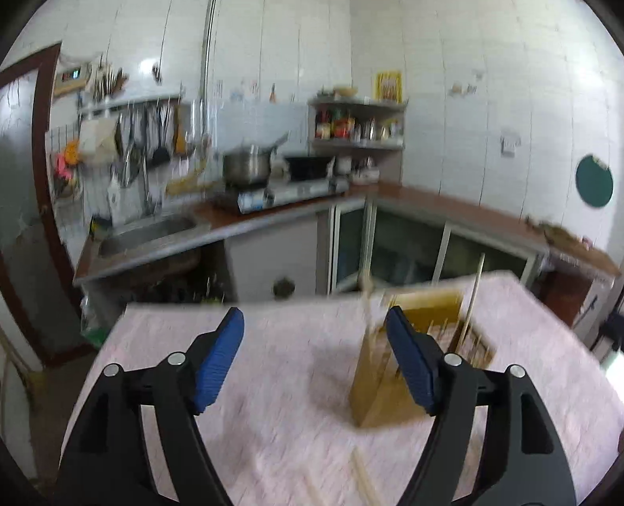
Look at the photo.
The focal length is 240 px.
Which is at a greater distance from the camera, pixel 446,169 or pixel 376,310? Tell me briefly.

Probably pixel 446,169.

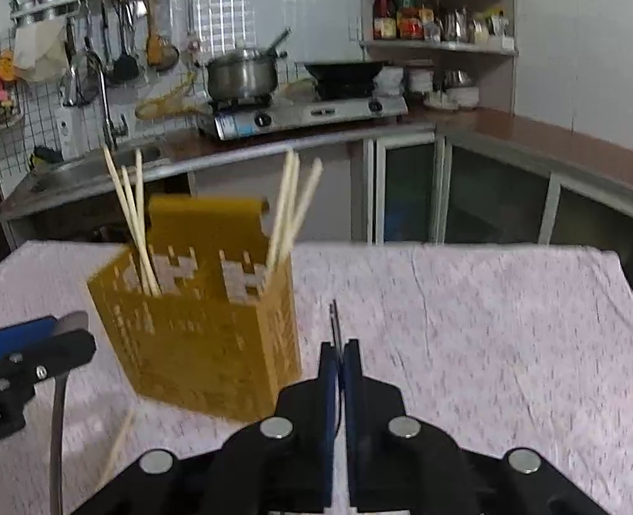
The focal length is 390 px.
Which is at a greater distance from the camera, pixel 550,414 or pixel 340,107? Tell me briefly.

Probably pixel 340,107.

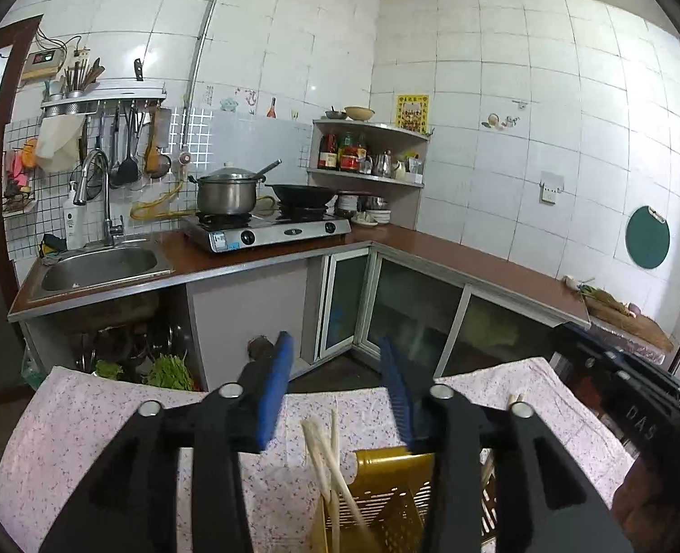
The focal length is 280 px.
Which is at a greater distance from the camera, pixel 370,489 or pixel 519,175? Tell me briefly.

Probably pixel 519,175.

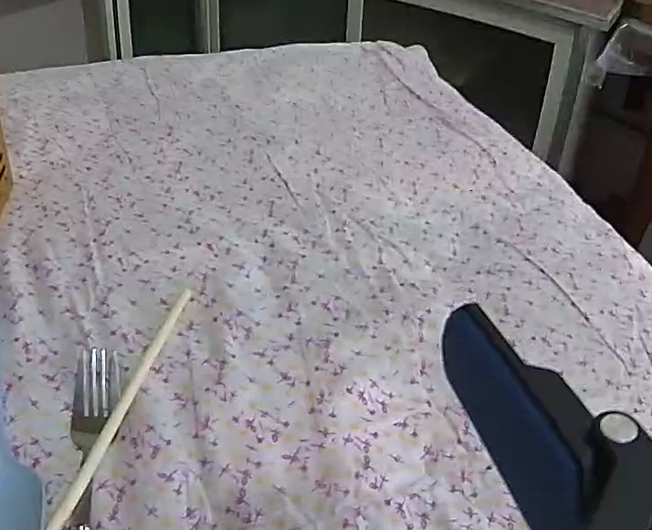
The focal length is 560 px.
Which is at a greater distance from the camera, pixel 301,11 or pixel 94,194? Tell me briefly.

Probably pixel 301,11.

